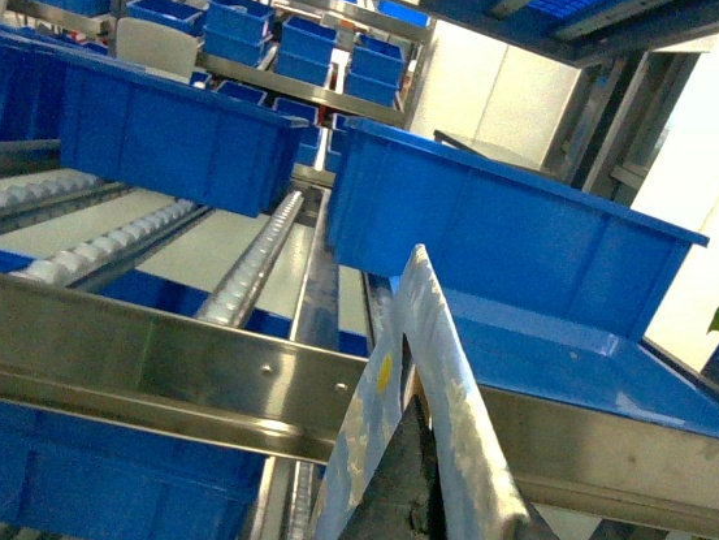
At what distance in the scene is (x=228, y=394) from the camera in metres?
0.401

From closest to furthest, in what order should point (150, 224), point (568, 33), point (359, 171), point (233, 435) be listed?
point (233, 435) → point (359, 171) → point (150, 224) → point (568, 33)

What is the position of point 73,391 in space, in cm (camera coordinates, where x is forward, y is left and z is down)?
(39.4, 21.4, 9.1)

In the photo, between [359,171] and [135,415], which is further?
[359,171]

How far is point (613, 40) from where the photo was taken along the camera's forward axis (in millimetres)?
1015

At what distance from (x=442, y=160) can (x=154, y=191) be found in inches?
20.55

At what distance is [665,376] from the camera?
1.874 feet

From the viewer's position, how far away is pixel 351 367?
39.1 cm

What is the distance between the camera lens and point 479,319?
0.595m

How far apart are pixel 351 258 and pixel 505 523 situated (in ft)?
1.711

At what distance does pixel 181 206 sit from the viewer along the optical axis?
0.804 m

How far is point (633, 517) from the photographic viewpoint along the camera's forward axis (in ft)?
1.398

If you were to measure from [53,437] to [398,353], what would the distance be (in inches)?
29.02

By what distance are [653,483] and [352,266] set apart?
357 mm

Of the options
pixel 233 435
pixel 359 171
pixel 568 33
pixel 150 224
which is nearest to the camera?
pixel 233 435

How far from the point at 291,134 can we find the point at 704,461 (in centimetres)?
73.0

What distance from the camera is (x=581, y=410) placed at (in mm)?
403

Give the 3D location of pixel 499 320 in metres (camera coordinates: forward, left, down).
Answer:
(0.599, -0.164, 0.059)

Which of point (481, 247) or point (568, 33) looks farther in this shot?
point (568, 33)

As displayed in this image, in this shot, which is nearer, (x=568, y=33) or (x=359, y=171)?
(x=359, y=171)

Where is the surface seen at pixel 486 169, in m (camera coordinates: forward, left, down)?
(0.547, -0.134, -0.105)

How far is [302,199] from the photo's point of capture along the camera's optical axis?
105.1 centimetres

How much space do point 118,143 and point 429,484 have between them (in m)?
0.831
